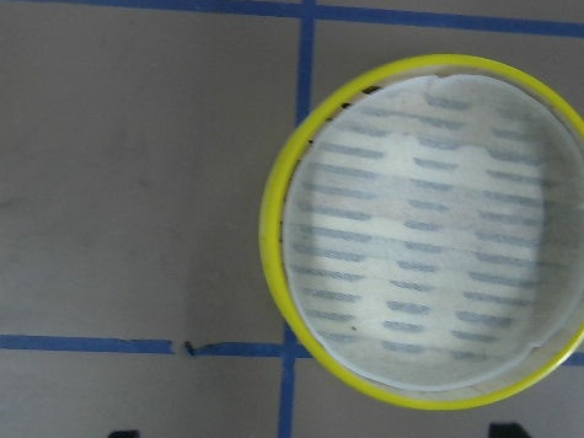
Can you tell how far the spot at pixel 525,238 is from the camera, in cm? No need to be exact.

41

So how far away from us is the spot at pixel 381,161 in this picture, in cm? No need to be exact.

38

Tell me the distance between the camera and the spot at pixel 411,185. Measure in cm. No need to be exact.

39

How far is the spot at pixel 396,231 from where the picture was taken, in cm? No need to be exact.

39

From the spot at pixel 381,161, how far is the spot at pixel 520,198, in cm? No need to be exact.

10

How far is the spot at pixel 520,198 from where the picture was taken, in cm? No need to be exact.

40

